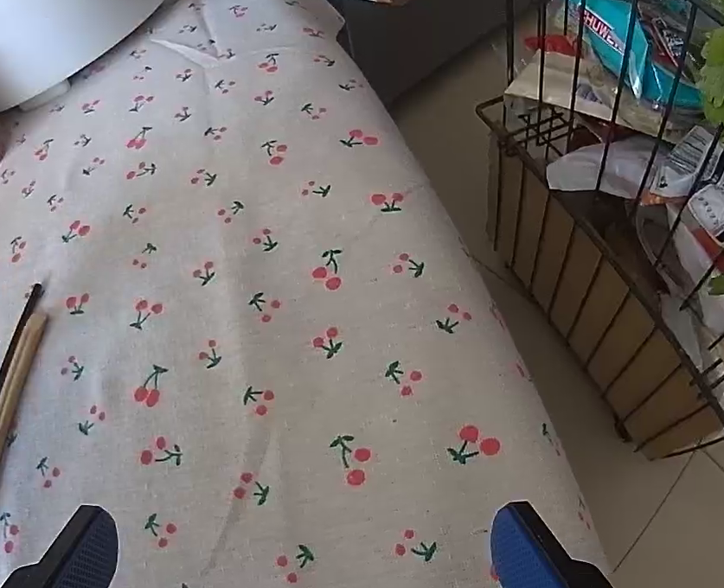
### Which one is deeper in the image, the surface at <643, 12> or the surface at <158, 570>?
Between the surface at <158, 570> and the surface at <643, 12>, the greater distance from the camera belongs to the surface at <643, 12>.

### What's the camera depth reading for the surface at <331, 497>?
As far as I can tell, the surface at <331, 497> is 167 mm from the camera.

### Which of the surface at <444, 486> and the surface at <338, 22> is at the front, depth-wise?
The nearer to the camera, of the surface at <444, 486> and the surface at <338, 22>, is the surface at <444, 486>.

